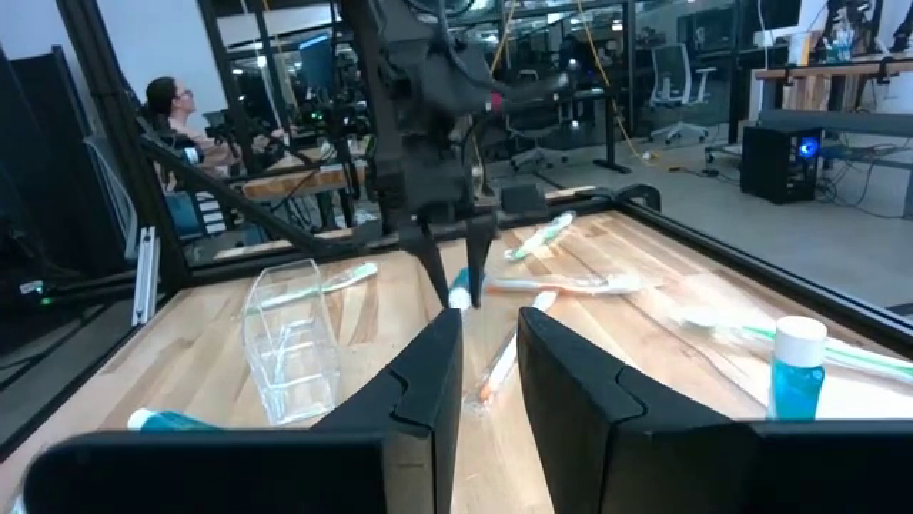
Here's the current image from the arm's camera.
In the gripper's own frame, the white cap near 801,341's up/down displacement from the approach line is 7.2 cm down.
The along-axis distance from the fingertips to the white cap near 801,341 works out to 11.6 cm.
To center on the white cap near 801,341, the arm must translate right.
